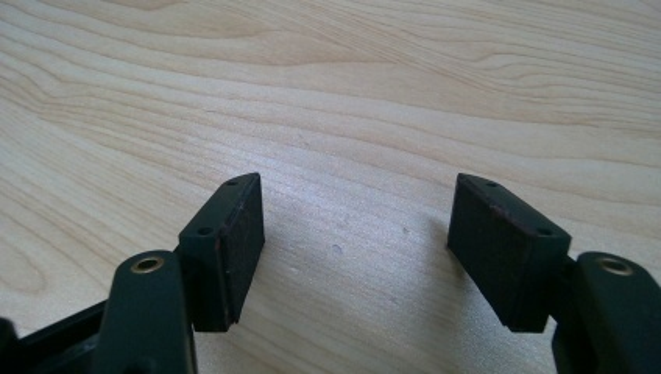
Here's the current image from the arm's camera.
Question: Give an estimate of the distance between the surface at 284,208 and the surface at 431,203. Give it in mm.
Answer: about 48 mm

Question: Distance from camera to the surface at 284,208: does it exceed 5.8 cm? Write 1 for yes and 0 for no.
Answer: 1

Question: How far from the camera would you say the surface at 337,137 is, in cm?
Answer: about 12.4 cm

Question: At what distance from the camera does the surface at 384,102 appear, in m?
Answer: about 0.133 m

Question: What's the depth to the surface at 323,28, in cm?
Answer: about 15.5 cm

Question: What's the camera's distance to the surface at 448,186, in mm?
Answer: about 114 mm

